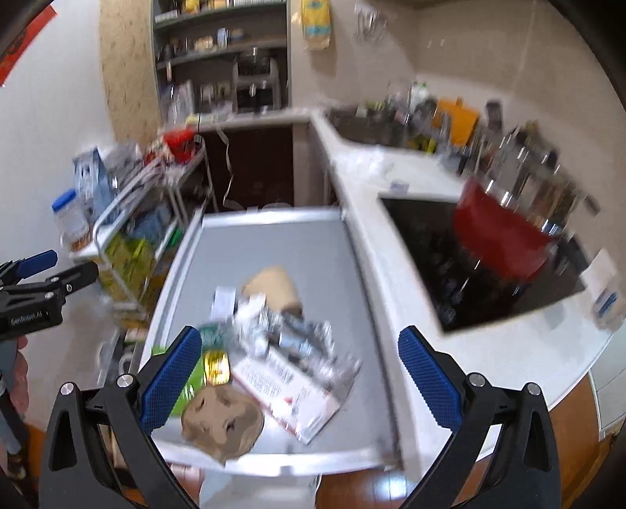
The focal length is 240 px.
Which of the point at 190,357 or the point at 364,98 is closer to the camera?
the point at 190,357

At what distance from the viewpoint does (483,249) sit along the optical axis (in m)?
0.27

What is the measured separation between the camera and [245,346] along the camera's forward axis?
1.042 ft

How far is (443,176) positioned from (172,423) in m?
0.79

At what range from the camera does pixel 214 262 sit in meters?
0.49

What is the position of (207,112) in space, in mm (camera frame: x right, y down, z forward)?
(-594, -950, 1218)

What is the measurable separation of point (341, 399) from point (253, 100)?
1329mm

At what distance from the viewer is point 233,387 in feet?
1.00

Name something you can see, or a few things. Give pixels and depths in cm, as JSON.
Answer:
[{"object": "gold wrapper", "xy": [216, 366], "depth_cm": 31.3}, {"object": "brown envelope", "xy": [274, 286], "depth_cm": 37.5}, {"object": "black cooktop", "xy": [462, 251], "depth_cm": 31.3}, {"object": "printed white leaflet", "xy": [290, 392], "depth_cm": 28.6}, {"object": "crumpled brown paper bag", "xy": [223, 425], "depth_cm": 22.6}]

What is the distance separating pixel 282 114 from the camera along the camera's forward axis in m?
1.11

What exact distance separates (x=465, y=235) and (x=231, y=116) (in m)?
1.30

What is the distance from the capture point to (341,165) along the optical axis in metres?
0.52

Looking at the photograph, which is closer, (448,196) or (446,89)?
(448,196)

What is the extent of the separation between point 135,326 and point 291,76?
1393mm

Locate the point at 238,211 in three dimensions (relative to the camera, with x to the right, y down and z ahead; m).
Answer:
(-0.434, -0.360, 1.596)

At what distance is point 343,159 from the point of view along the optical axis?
0.53 meters

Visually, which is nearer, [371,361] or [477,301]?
[477,301]

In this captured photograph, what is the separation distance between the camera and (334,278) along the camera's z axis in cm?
45.0
